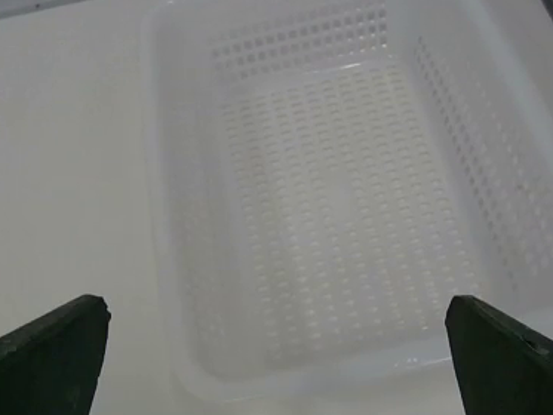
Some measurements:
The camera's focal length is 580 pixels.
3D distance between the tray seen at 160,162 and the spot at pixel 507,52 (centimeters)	26.0
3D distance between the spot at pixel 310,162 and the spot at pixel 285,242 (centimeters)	8.2
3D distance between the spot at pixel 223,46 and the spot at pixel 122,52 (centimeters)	14.7
